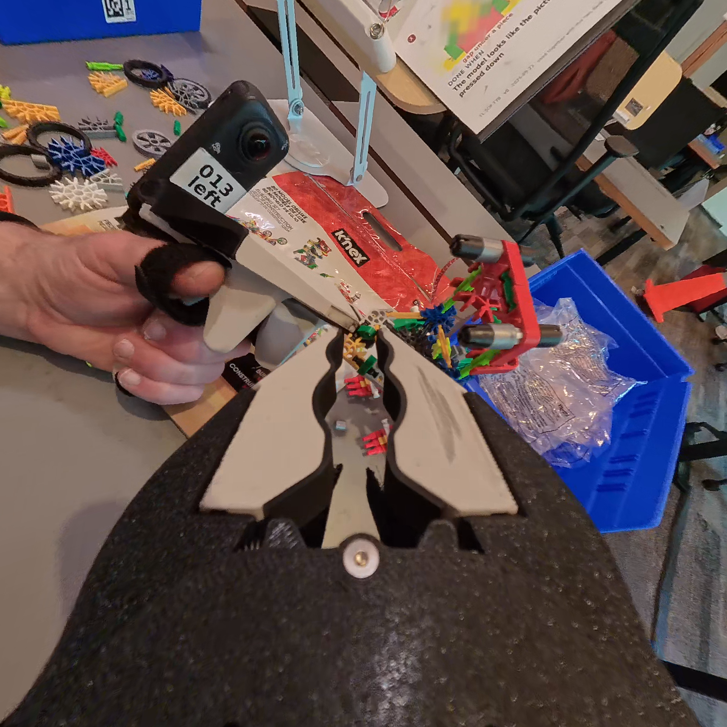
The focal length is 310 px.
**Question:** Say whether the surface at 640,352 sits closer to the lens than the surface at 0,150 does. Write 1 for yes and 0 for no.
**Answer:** 0

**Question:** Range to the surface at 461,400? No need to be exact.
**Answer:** 9 cm.

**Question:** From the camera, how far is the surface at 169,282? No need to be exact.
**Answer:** 14 cm.

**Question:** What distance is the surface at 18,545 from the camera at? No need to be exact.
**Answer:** 17 cm.

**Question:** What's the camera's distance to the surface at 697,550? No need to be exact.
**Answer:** 148 cm.

